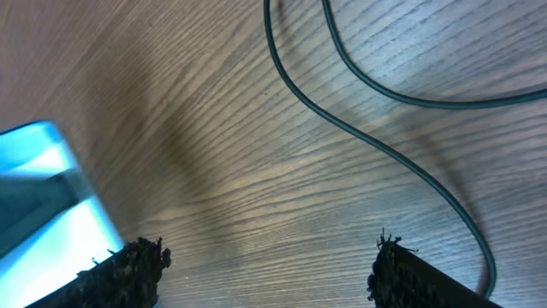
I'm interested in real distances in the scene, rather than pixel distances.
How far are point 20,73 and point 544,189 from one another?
601mm

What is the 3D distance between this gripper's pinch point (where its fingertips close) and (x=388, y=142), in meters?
0.14

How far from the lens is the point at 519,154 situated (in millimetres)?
168

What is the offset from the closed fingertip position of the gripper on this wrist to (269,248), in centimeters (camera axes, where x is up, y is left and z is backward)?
(-5.7, 0.1, -17.1)

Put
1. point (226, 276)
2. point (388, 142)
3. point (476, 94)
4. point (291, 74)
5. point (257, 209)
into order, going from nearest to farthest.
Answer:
1. point (476, 94)
2. point (388, 142)
3. point (291, 74)
4. point (257, 209)
5. point (226, 276)

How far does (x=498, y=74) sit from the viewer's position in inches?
6.47

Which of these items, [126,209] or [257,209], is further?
[126,209]

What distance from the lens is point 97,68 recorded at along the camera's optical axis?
12.83 inches

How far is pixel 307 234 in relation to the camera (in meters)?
0.24

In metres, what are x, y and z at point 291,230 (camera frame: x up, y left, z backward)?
(-0.070, -0.019, -0.251)

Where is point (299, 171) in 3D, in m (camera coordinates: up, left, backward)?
(-0.016, -0.024, -0.236)

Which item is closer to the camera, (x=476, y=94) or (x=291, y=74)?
(x=476, y=94)

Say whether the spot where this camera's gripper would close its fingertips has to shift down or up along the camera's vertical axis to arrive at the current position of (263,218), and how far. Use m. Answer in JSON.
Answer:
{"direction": "down", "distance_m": 0.027}

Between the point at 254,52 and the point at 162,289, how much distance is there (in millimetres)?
314

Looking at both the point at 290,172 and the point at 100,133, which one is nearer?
the point at 290,172

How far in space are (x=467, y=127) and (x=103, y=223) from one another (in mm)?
246

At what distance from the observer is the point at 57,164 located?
0.568 feet

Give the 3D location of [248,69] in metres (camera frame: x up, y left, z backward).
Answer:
(0.071, 0.020, -0.237)

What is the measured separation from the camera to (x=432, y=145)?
0.19 meters

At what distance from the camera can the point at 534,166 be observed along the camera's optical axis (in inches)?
6.52

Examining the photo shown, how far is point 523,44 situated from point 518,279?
0.486ft

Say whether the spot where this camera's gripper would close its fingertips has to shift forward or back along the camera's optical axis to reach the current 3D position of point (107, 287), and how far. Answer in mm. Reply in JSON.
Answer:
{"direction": "back", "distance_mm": 30}

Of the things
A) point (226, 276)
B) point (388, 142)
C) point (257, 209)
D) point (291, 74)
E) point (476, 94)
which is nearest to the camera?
point (476, 94)

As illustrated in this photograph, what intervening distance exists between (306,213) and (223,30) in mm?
175

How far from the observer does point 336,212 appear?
0.23 m

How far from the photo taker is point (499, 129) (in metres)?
0.17
